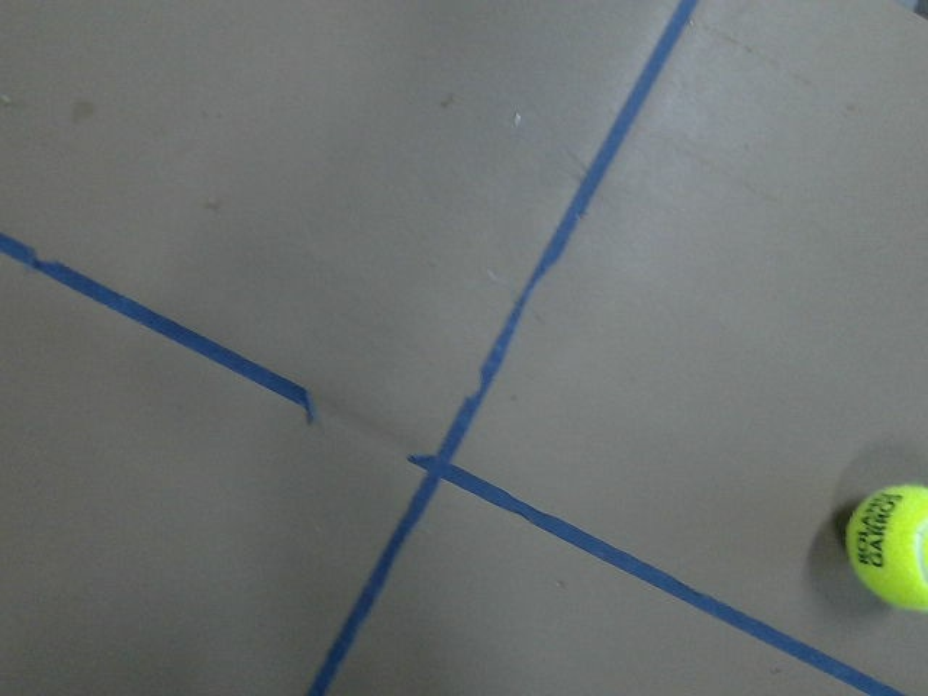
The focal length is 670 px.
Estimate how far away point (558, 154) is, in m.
0.408
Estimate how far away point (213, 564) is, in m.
0.385
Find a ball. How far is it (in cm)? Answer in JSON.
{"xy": [888, 528], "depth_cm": 36.2}
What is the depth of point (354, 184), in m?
0.399
